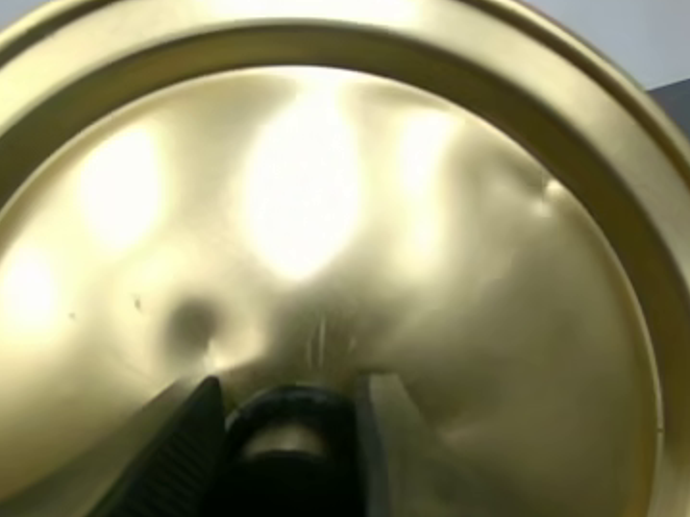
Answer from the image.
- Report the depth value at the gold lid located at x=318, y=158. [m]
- 0.141 metres
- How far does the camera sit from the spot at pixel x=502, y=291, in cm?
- 14.1 centimetres
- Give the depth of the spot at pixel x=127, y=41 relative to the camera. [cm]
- 13.5 centimetres
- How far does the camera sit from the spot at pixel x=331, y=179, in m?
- 0.141 metres
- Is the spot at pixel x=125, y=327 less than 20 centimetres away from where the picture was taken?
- yes
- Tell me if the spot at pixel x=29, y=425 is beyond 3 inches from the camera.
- yes
